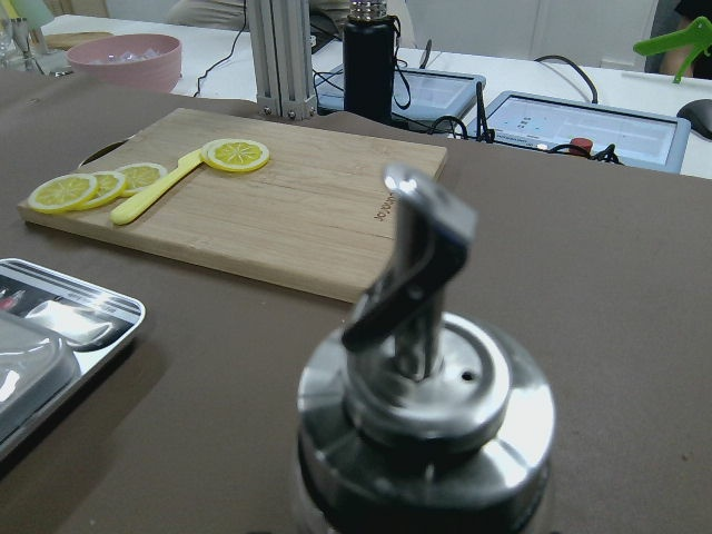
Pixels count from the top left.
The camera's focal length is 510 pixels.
Which is farther from the spot the photo was taken from, point (564,78) or point (187,376)? Use a full sentence.
=> Seen from the camera, of point (564,78) and point (187,376) the further one is point (564,78).
Which is farther from the spot the photo was taken from, point (33,503) or point (3,294)? Use a full sentence.
=> Seen from the camera, of point (33,503) and point (3,294) the further one is point (3,294).
Which is farther from the spot the photo was taken from, point (100,300) or point (220,104)? Use a full sentence.
=> Seen from the camera, of point (100,300) and point (220,104) the further one is point (220,104).
